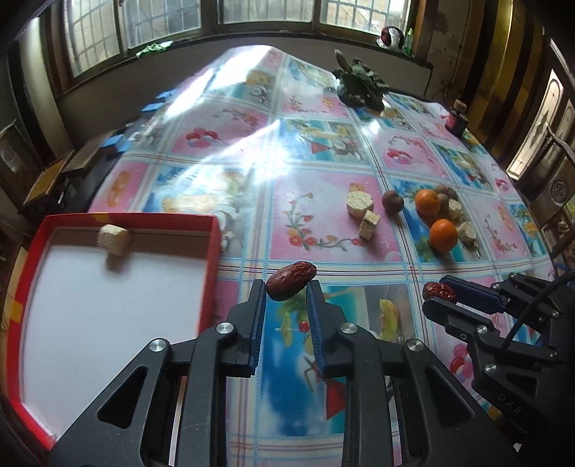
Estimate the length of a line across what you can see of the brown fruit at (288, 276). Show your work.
Actual size: about 1.6 cm
Endpoints: (282, 268), (299, 291)
Apparent size = sqrt((299 - 282)^2 + (291 - 268)^2) = 29 px
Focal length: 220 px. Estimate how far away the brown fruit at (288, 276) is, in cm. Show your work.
Depth = focal length * actual size / apparent size = 220 * 1.6 / 29 = 12.1 cm
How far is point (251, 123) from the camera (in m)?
0.315
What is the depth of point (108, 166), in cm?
25.7
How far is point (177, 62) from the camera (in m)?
0.881
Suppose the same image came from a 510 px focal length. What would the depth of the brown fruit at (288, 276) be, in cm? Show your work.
Depth = focal length * actual size / apparent size = 510 * 1.6 / 29 = 28.1 cm
